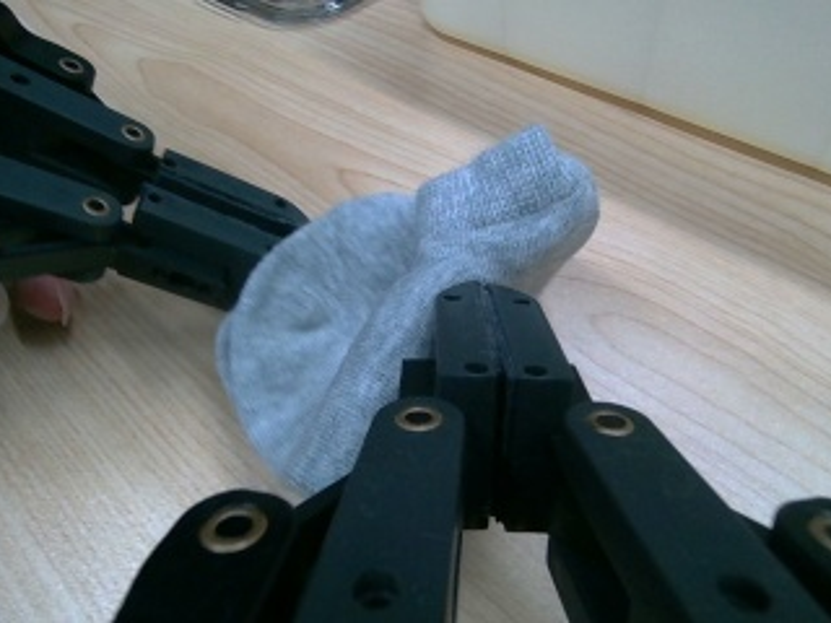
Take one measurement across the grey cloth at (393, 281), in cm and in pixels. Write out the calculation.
Real span ~ 7.4 cm
Opposite edges: (244, 422), (546, 137)
Apparent span = sqrt((546 - 244)**2 + (422 - 137)**2) = 415 px
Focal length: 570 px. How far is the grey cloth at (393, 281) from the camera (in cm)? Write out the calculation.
Depth = focal length * real span / apparent span = 570 * 7.4 / 415 = 10.2 cm
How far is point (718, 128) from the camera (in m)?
0.177
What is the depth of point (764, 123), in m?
0.165
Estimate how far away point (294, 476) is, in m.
0.100
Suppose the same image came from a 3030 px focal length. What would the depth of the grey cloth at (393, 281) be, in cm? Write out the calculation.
Depth = focal length * real span / apparent span = 3030 * 7.4 / 415 = 54.0 cm
